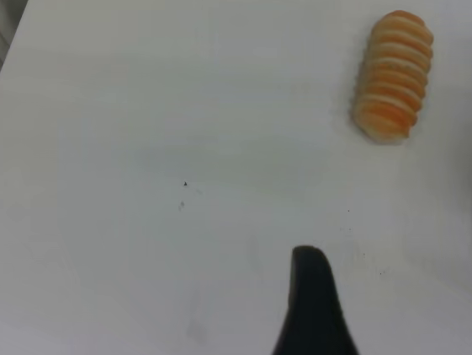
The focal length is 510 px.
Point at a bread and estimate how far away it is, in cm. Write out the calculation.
Location: (393, 78)
Opposite edges: (362, 69), (426, 84)
Span in pixels = √((426 − 362)² + (84 − 69)²) = 66 px
True span ≈ 6.2 cm
Depth = focal length × true span ÷ span in pixels = 510 × 6.2 ÷ 66 = 47.9 cm
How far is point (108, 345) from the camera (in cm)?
43.2
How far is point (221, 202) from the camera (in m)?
0.483
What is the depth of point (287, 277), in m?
0.108
